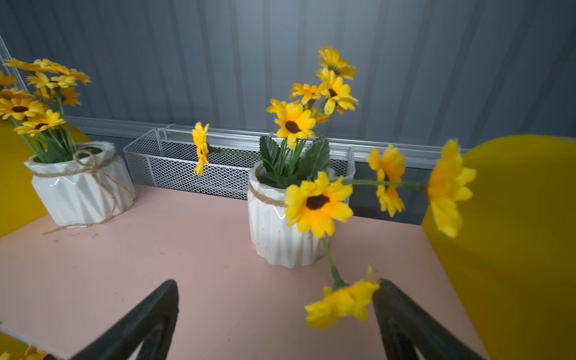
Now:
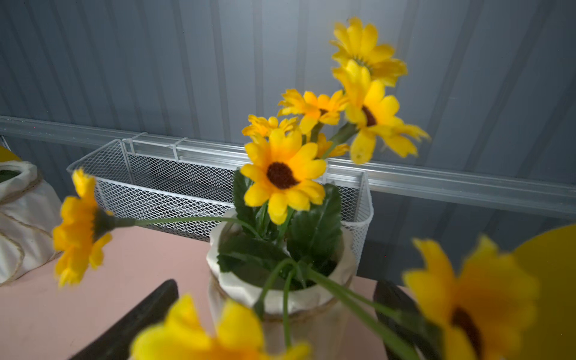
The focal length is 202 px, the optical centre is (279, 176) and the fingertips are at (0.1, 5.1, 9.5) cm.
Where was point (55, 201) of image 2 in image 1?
[126, 170]
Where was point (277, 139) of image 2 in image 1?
[290, 108]
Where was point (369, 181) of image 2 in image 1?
[354, 154]
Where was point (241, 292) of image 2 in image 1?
[271, 193]
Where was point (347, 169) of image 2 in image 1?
[340, 145]
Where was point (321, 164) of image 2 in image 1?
[313, 120]
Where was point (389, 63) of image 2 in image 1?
[347, 67]
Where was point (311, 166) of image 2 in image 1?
[308, 121]
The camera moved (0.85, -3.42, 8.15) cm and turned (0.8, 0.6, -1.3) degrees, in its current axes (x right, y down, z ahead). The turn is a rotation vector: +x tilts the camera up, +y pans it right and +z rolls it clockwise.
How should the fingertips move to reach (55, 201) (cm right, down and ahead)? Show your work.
Match in image 1: (126, 170)
Lens distortion: small
With the camera's turn undone = (126, 170) rotated by (-0.8, -0.6, 1.3) degrees = (123, 169)
Parallax in x = 123 − 55 = 68 px
Pixels from centre = 123 − 279 = -156 px
Depth = (focal length × move right − pixels from centre × move ahead) / parallax = (202 × 0.85 − (-156) × 8.15) / 68 = (171.7 − (-1271.4)) / 68 = 1443.1 / 68 = 21.2 cm
Right of the camera = (x − centre x) × depth / focal length = (55 − 279) × 21.2 / 202 = -23.5 cm
Down from the camera = (y − centre y) × depth / focal length = (201 − 176) × 21.2 / 202 = 2.6 cm
Offset = (right, down, depth) − fingertips = (-23.5, 2.6, 21.2) − (0.1, 5.1, 9.5) = (-23.6, -2.5, 11.7) cm
Would closing now pinch that exact spot? no
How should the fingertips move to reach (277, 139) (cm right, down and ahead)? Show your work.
Match in image 1: (290, 108)
Lens distortion: small, but non-square pixels can throw off triangulation
Depth by eye ≈ 8.7 cm
Right of the camera = (x − centre x) × depth / focal length = (277 − 279) × 8.7 / 202 = -0.1 cm
Down from the camera = (y − centre y) × depth / focal length = (139 − 176) × 8.7 / 202 = -1.6 cm
Offset = (right, down, depth) − fingertips = (-0.1, -1.6, 8.7) − (0.1, 5.1, 9.5) = (-0.2, -6.7, -0.8) cm
Would closing now pinch that exact spot? no
